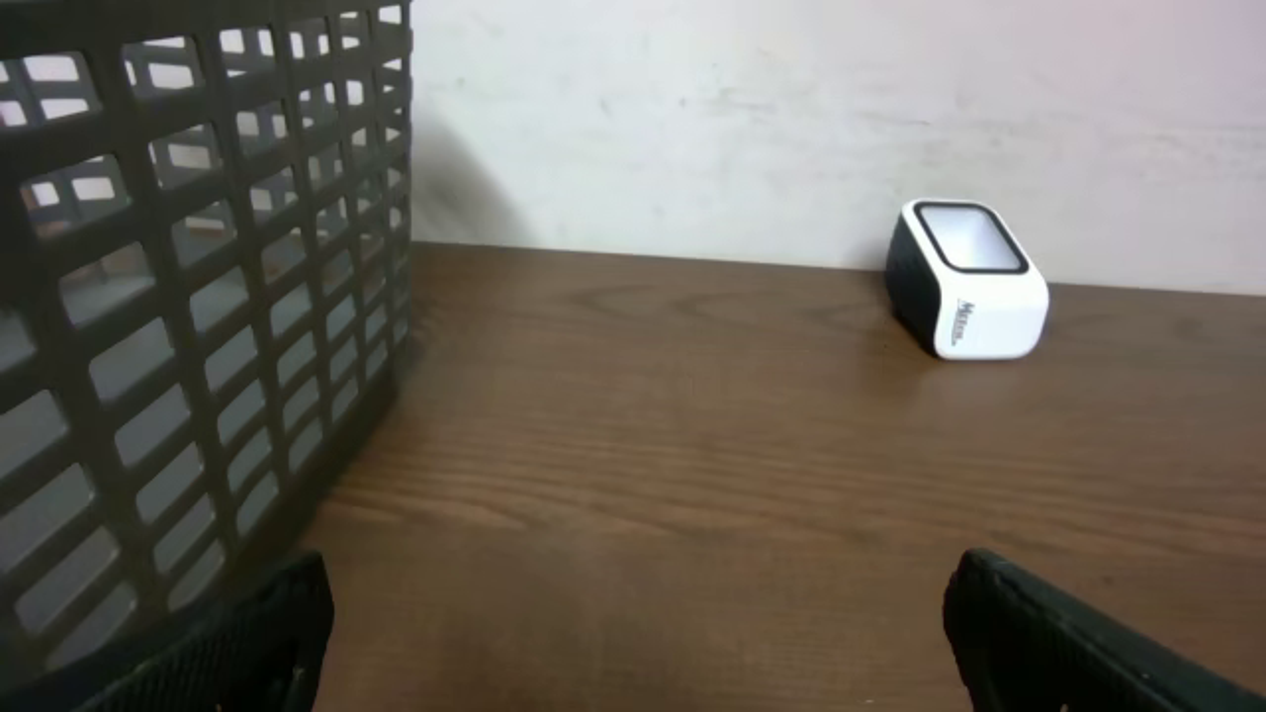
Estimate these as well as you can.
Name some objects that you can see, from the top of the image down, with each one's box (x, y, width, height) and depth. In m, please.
- gray plastic basket: [0, 0, 411, 690]; 0.209 m
- white and black device: [886, 200, 162, 160]; 0.461 m

